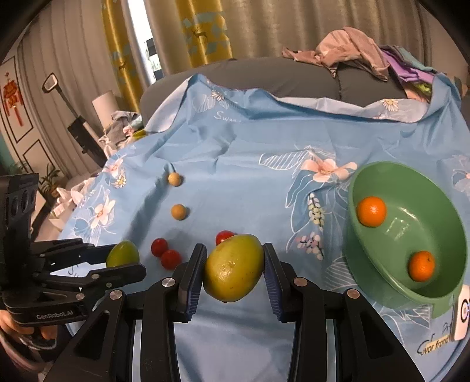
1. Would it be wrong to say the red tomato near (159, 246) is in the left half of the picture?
No.
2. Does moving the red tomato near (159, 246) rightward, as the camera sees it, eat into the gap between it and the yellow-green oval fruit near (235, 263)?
Yes.
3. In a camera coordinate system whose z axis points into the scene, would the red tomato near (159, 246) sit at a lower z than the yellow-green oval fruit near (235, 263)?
No.
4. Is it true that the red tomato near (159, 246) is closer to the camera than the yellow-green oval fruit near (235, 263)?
No.
